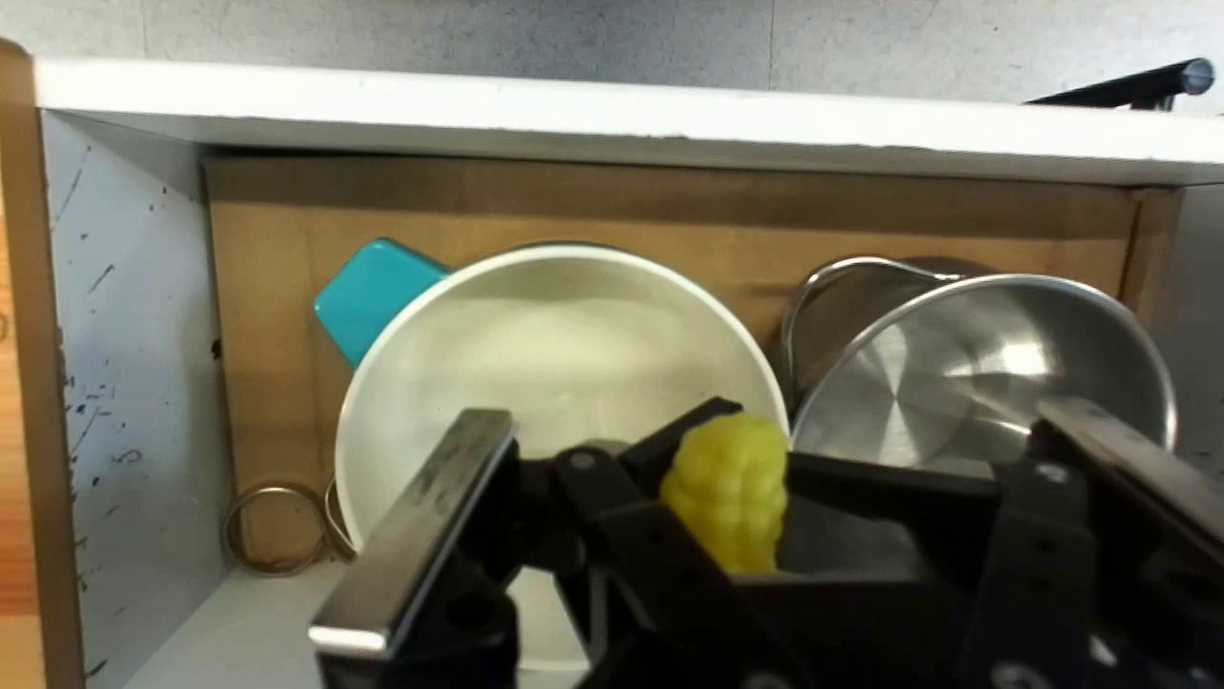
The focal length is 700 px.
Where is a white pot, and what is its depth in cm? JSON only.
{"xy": [555, 326], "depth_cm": 24.6}
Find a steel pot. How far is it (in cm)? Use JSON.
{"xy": [917, 382], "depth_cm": 25.1}
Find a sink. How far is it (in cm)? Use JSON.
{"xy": [612, 109], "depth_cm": 16.5}
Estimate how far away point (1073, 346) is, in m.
0.225
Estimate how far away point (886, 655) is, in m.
0.082
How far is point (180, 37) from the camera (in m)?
0.660
